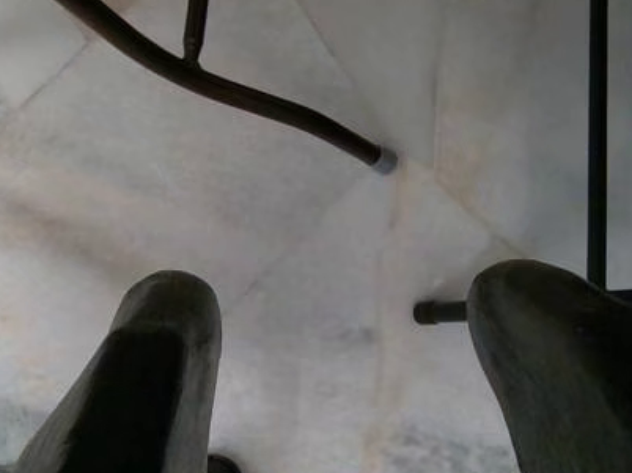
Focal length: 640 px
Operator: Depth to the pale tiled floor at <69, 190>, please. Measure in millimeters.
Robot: About 635 millimeters
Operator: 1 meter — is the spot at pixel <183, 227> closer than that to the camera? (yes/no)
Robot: Yes
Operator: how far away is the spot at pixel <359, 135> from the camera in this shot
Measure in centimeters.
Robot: About 64.4 centimeters
